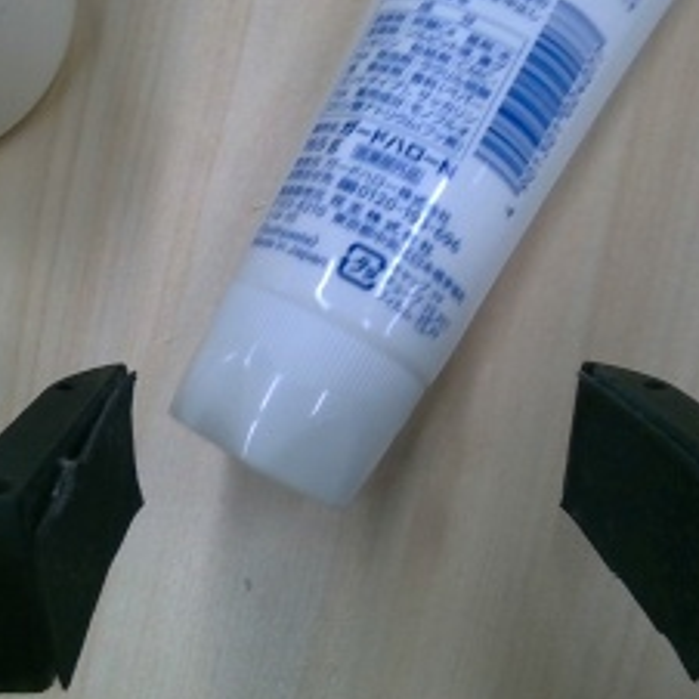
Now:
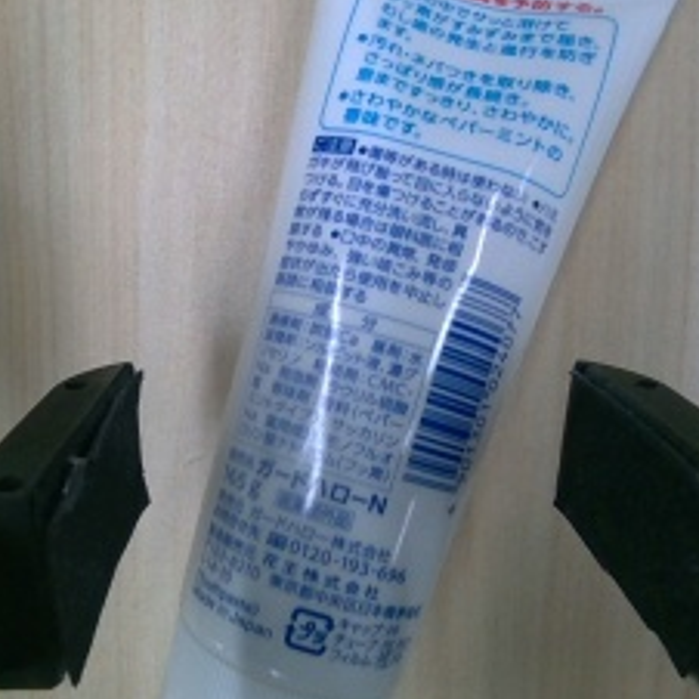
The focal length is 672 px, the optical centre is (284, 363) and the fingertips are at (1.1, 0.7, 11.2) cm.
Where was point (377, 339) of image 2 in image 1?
[472, 33]
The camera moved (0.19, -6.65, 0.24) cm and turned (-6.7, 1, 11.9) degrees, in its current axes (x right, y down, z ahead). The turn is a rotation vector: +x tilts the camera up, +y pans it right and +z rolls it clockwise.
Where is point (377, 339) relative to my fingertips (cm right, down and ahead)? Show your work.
Same point in image 1: (472, 33)
Lens distortion: small
Without the rotation = (472, 33) rotated by (6.7, -1, -11.9) degrees = (387, -103)
Shift in y = -103 - 339 = -442 px
Pixels from centre = -103 - 363 = -466 px
Depth = (focal length * move down - pixels from centre * move ahead) / shift = (672 * (-6.65) - (-466) * 0.24) / (-442) = (-4468.8 - (-111.84)) / (-442) = -4356.96 / (-442) = 9.9 cm
Right of the camera = (x - centre x) * depth / focal length = (377 - 284) * 9.9 / 672 = 1.4 cm
Down from the camera = (y - centre y) * depth / focal length = (339 - 363) * 9.9 / 672 = -0.4 cm
From the fingertips = (right, down, depth) - fingertips = (1.4, -0.4, 9.9) - (1.1, 0.7, 11.2) = (0.3, -1.1, -1.3) cm
If I closed now, would that point be between the fingertips? maybe
